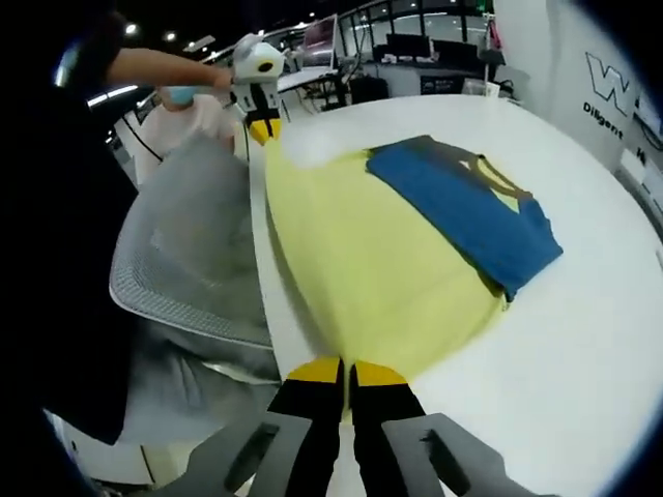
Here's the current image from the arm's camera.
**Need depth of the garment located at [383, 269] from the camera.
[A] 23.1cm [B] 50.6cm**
[A] 23.1cm

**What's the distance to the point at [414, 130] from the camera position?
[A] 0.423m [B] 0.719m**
[A] 0.423m

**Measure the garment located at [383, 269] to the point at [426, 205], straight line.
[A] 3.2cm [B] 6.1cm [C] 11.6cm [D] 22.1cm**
[C] 11.6cm

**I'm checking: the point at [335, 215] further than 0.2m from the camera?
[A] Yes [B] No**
[A] Yes

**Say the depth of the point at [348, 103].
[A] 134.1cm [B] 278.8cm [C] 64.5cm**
[B] 278.8cm

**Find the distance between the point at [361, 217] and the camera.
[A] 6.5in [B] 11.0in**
[B] 11.0in

